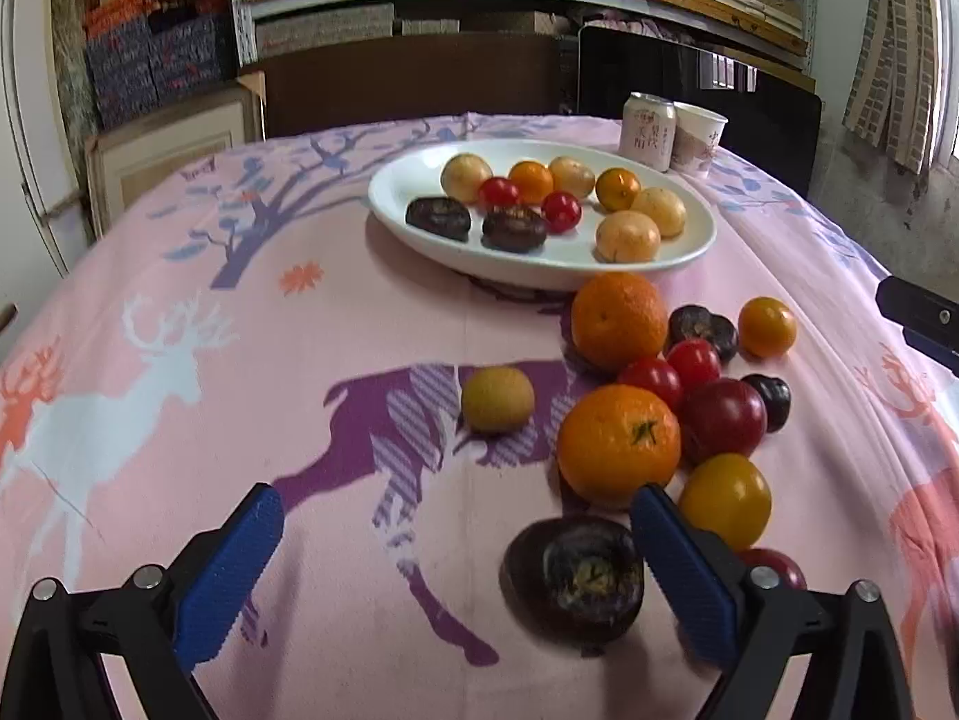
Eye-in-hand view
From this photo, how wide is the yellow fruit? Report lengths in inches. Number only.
1.2
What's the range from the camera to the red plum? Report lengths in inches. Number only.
5.4
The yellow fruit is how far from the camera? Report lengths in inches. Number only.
6.4
